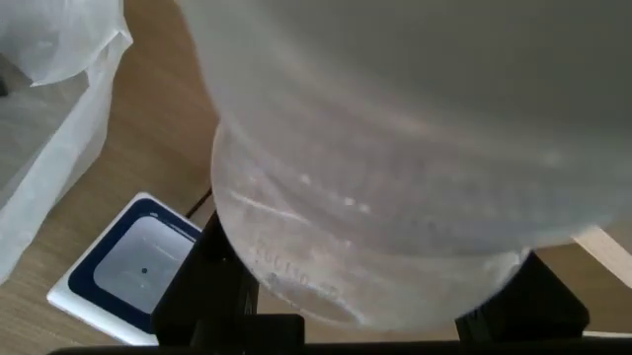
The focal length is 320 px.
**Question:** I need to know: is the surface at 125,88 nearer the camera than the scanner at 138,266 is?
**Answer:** no

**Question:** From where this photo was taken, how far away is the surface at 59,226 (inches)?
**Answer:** About 11.7 inches.

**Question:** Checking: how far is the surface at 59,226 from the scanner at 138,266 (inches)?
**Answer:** I get 3.4 inches.

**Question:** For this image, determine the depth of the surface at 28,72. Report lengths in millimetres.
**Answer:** It's about 309 millimetres away.

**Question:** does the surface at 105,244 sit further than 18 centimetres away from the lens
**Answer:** yes

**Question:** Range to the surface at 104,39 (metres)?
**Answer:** Depth: 0.322 metres.

